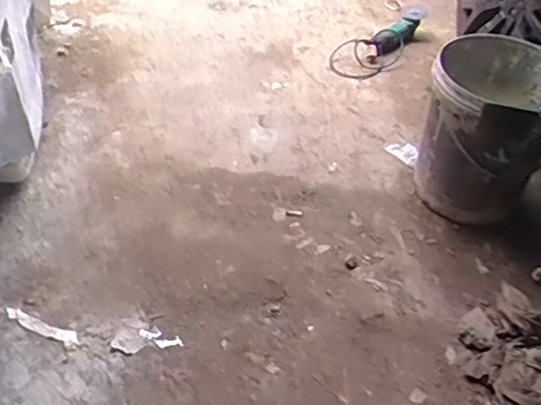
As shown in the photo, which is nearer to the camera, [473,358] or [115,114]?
[473,358]

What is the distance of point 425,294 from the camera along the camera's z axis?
51.11 inches

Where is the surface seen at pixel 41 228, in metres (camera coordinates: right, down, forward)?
(-0.511, 0.058, 1.375)

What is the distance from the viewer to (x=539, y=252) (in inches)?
61.18

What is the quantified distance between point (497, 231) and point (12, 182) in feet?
3.81

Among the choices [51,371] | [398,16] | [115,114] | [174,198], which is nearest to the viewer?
[51,371]

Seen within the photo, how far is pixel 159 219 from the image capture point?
1.44 metres

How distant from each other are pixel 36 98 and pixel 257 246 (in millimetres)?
707

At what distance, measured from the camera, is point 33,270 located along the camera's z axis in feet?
4.19

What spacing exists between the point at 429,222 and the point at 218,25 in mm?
1057

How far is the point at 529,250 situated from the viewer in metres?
1.55

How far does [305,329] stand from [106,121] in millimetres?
826

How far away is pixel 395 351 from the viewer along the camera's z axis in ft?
3.93

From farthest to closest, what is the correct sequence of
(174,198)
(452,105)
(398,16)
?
(398,16)
(174,198)
(452,105)

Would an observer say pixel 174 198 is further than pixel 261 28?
No

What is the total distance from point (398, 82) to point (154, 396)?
3.910 feet

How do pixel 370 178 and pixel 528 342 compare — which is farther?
pixel 370 178

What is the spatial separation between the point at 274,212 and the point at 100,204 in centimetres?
40.9

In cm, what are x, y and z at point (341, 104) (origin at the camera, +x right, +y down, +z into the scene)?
(20.1, -27.7, 173.9)

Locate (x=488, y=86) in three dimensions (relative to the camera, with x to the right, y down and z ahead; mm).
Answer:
(506, -269, 1436)

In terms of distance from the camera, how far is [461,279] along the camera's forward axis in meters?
1.35

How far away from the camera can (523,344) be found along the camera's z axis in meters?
1.18

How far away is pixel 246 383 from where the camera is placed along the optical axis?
44.74 inches
